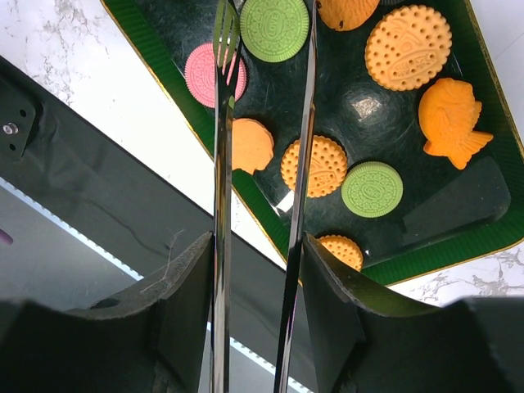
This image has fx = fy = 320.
If this photo were flipped upside down, would the orange fish-shaped cookie located at [450, 110] appear above the ridged orange cookie located at [408, 45]?
Yes.

Which side of the orange fish-shaped cookie located at [450, 110], left or right as the camera sees it, would you poke so that it slides closer to the round pink cookie located at [199, 73]?
Right.

Counting everything to the gripper's left as seen by the camera, is the orange fish-shaped cookie located at [450, 110] one of the things counted?
No.

